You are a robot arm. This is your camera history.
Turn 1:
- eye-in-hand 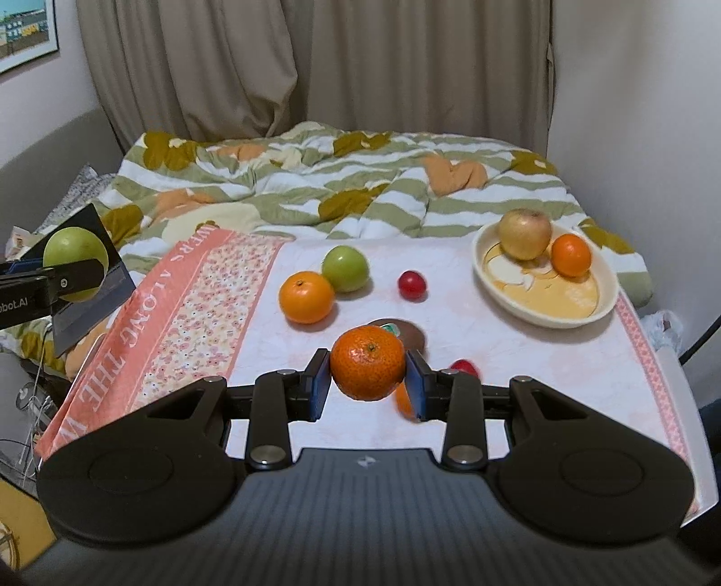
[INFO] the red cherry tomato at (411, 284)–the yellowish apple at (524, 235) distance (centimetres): 15.6
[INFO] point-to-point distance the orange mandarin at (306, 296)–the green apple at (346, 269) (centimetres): 5.7
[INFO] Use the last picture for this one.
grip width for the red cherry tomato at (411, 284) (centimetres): 3.2
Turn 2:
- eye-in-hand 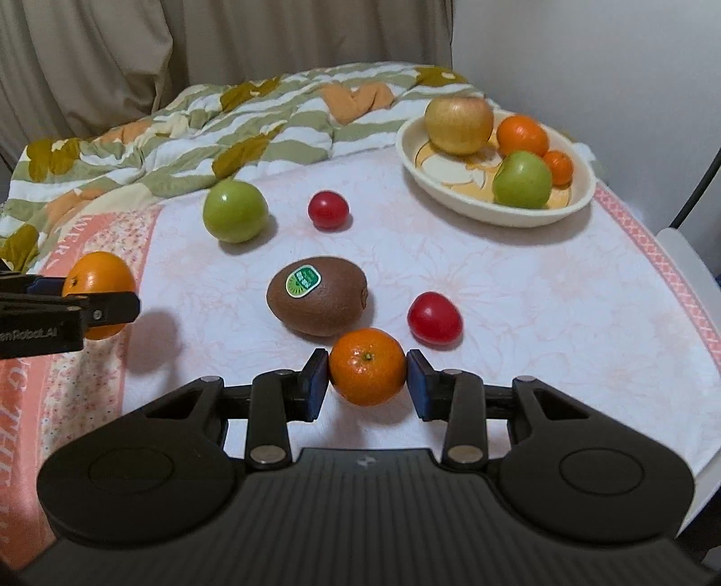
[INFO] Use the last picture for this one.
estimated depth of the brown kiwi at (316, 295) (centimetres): 18.9
